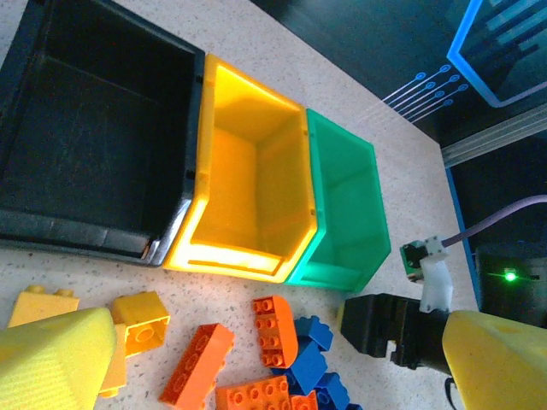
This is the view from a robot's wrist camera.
[INFO] the yellow brick at (141,317) sideways correction: 4 inches to the left
[INFO] the black bin at (94,129) horizontal offset from tool tip: 6 inches to the left
[INFO] the orange brick at (273,329) forward offset from the fingertips along the gripper's pointing direction: 6 inches
[INFO] the orange brick at (273,329) up/down from approach axis (gripper frame): 7 inches down
[INFO] TCP approach offset of the yellow brick at (141,317): 4 inches
[INFO] the black bin at (94,129) axial distance ahead of gripper: 8 inches
